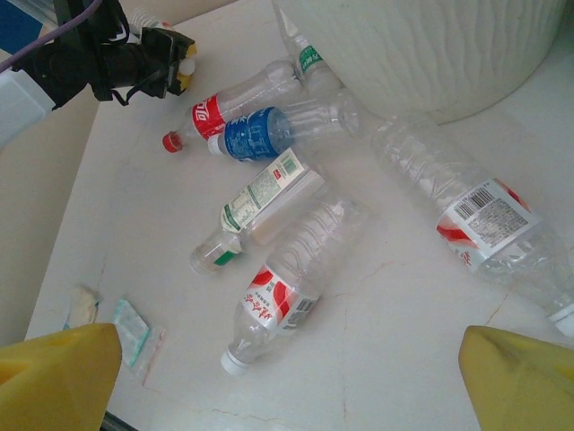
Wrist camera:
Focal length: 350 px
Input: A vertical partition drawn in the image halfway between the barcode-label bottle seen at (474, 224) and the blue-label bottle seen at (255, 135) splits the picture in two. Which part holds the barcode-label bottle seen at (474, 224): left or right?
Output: right
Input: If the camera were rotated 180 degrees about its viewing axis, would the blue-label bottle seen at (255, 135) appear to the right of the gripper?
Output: yes
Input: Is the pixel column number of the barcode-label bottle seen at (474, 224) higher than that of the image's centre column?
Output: yes
